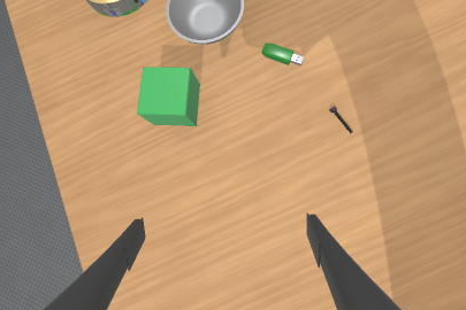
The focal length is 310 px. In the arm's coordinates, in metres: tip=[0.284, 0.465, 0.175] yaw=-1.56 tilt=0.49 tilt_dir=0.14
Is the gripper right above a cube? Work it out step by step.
Cube: pixel (169, 97)
Spot straight below the gripper: (247, 211)
Gap right in the picture ≈ -0.064 m
Gap up in the picture ≈ 0.105 m
Picture right, in the arm's axes = (cos(yaw), sin(yaw)) = (cos(-1.56), sin(-1.56)) = (0.011, -1.000)
Picture up, in the arm's axes = (-sin(yaw), cos(yaw)) = (1.000, 0.011)
Move = gap right × picture right + gap up × picture up = -0.064 × (0.011, -1.000) + 0.105 × (1.000, 0.011) = (0.104, 0.065) m
Goal = tip + move = (0.284, 0.465) + (0.104, 0.065) = (0.388, 0.530) m
Distance to move = √(0.104² + 0.065²) = 0.123 m
Lined up (within 0.02 m)? 0.123 ≥ 0.02, so no
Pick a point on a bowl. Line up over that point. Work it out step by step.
Bowl: pixel (205, 8)
Spot straight below the gripper: (247, 211)
Gap right in the picture ≈ -0.038 m
Gap up in the picture ≈ 0.221 m
Picture right, in the arm's axes = (cos(yaw), sin(yaw)) = (cos(-1.56), sin(-1.56)) = (0.011, -1.000)
Picture up, in the arm's axes = (-sin(yaw), cos(yaw)) = (1.000, 0.011)
Move = gap right × picture right + gap up × picture up = -0.038 × (0.011, -1.000) + 0.221 × (1.000, 0.011) = (0.221, 0.040) m
Goal = tip + move = (0.284, 0.465) + (0.221, 0.040) = (0.505, 0.505) m
Distance to move = √(0.221² + 0.040²) = 0.225 m
Lined up to begin with (within 0.02 m)? 0.225 ≥ 0.02, so no
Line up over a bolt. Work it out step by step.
Bolt: pixel (334, 110)
Spot straight below the gripper: (247, 211)
Gap right in the picture ≈ 0.090 m
Gap up in the picture ≈ 0.093 m
Picture right, in the arm's axes = (cos(yaw), sin(yaw)) = (cos(-1.56), sin(-1.56)) = (0.011, -1.000)
Picture up, in the arm's axes = (-sin(yaw), cos(yaw)) = (1.000, 0.011)
Move = gap right × picture right + gap up × picture up = 0.090 × (0.011, -1.000) + 0.093 × (1.000, 0.011) = (0.094, -0.089) m
Goal = tip + move = (0.284, 0.465) + (0.094, -0.089) = (0.378, 0.376) m
Distance to move = √(0.094² + (-0.089)²) = 0.129 m
Lined up to begin with (within 0.02 m)? 0.129 ≥ 0.02, so no
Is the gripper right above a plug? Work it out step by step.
Plug: pixel (281, 54)
Spot straight below the gripper: (247, 211)
Gap right in the picture ≈ 0.043 m
Gap up in the picture ≈ 0.155 m
Picture right, in the arm's axes = (cos(yaw), sin(yaw)) = (cos(-1.56), sin(-1.56)) = (0.011, -1.000)
Picture up, in the arm's axes = (-sin(yaw), cos(yaw)) = (1.000, 0.011)
Move = gap right × picture right + gap up × picture up = 0.043 × (0.011, -1.000) + 0.155 × (1.000, 0.011) = (0.155, -0.041) m
Goal = tip + move = (0.284, 0.465) + (0.155, -0.041) = (0.439, 0.424) m
Distance to move = √(0.155² + (-0.041)²) = 0.160 m
Lined up (within 0.02 m)? 0.160 ≥ 0.02, so no
